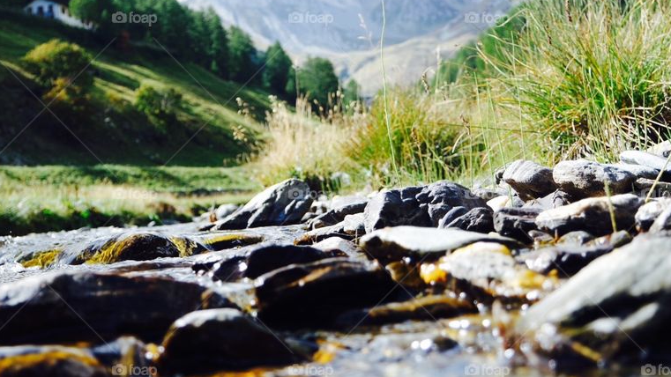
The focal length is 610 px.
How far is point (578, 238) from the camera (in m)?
3.35
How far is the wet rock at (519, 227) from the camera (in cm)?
377.9
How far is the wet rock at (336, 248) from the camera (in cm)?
409.8
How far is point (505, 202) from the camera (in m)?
4.89
